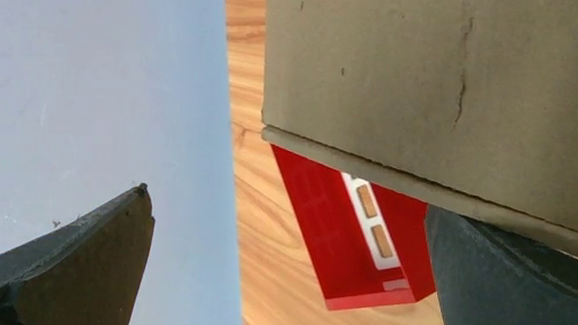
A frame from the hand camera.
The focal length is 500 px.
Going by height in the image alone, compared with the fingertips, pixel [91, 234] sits lower.
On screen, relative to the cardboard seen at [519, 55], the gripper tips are lower.
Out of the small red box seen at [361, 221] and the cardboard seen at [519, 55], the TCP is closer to the cardboard.
